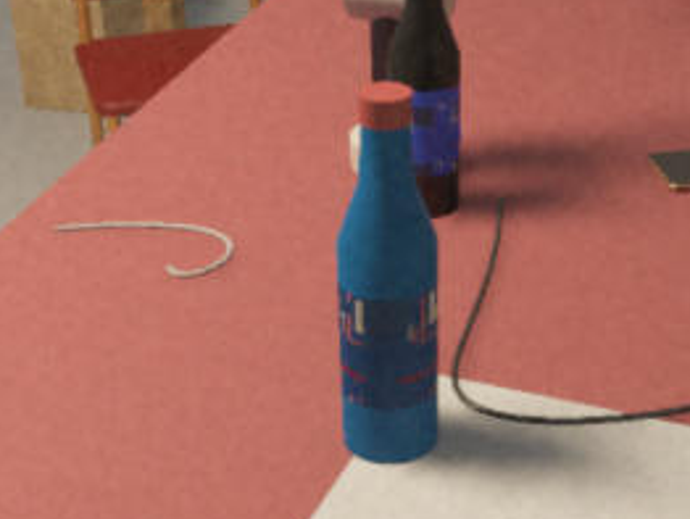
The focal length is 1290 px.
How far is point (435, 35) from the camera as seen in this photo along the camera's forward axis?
1.012 metres

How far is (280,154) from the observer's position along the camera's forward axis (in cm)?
120.8

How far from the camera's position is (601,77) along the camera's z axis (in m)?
1.364

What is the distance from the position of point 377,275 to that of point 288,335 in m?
0.211

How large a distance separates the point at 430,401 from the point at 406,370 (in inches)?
1.39

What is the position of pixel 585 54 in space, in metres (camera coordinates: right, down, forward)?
(0.273, -0.233, 1.432)

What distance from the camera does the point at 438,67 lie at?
3.335 feet

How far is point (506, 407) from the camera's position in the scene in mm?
838

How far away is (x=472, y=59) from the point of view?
142.5cm

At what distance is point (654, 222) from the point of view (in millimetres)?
1061

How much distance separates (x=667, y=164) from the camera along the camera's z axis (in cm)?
114.2

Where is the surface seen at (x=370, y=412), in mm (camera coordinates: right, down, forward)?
(15, 91, 776)

